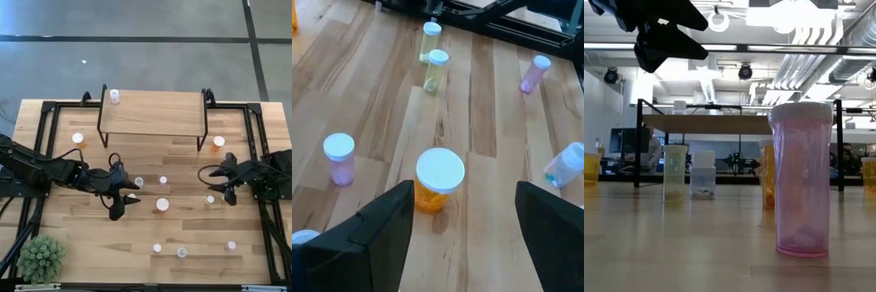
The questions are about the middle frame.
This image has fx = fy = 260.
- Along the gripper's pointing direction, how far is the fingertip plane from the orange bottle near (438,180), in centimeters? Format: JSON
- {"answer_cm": 11.4}
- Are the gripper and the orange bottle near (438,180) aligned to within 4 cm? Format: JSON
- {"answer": false}
